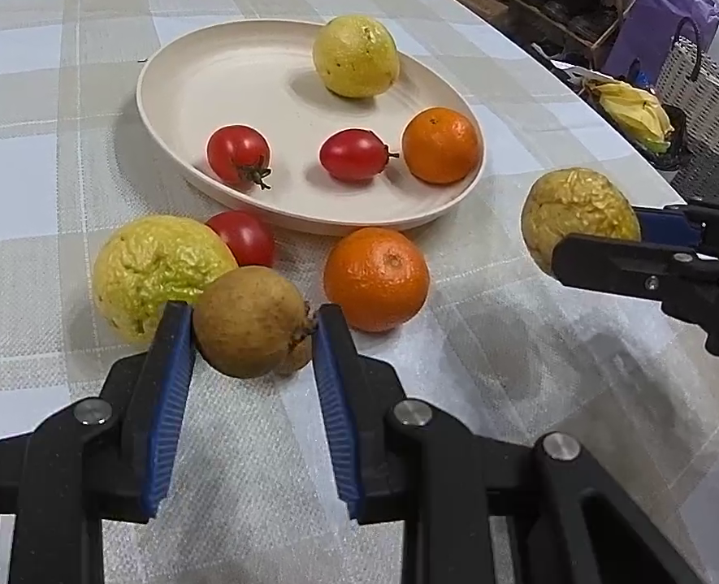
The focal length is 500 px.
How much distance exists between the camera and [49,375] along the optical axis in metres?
0.176

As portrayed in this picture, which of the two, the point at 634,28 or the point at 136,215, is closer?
the point at 136,215

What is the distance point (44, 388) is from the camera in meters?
0.172

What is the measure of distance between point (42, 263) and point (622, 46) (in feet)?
5.780

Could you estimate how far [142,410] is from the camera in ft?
0.250

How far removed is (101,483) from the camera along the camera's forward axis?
64mm

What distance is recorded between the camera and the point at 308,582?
0.164 metres

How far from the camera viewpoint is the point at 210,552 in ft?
0.524

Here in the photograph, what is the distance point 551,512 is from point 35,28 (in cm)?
47.4

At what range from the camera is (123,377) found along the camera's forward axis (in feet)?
0.280

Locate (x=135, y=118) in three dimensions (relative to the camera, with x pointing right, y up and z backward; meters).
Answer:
(-0.144, 0.110, -0.284)

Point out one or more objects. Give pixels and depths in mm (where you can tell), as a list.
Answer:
- tomato (241, 238)
- small brown fruit (248, 319): 109 mm
- orange (377, 279): 214 mm
- plate (175, 84): 298 mm
- yellow-green fruit (157, 263): 166 mm

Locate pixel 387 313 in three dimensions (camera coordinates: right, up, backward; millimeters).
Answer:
(13, -10, -218)

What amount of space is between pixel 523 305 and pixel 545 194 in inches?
4.27

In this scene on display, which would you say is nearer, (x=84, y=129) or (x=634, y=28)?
(x=84, y=129)

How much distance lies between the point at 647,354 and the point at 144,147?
340 mm

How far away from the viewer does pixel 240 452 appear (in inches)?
7.35

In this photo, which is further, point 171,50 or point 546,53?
point 546,53
